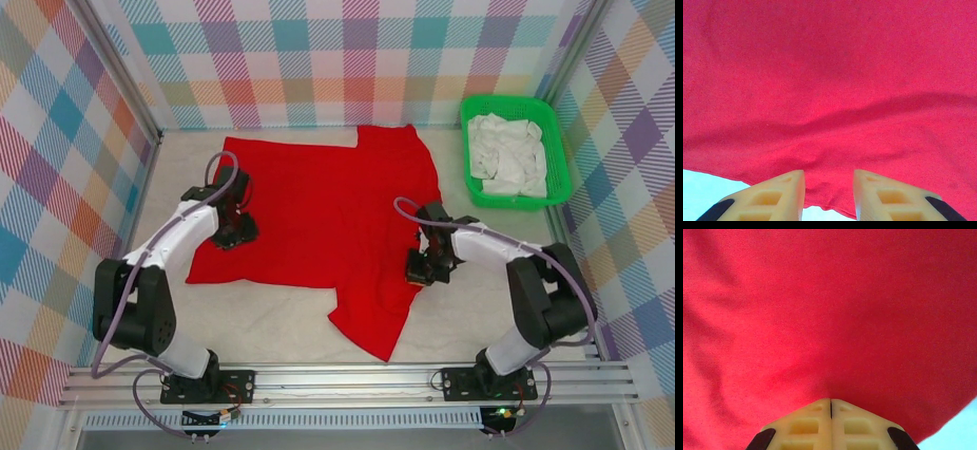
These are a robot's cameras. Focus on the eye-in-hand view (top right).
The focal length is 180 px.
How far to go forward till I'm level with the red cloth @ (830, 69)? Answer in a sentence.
Measured along the approach axis, the fingertips are short of the red cloth @ (830, 69) by 3.5 inches.
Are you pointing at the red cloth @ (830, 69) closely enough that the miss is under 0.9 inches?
nope
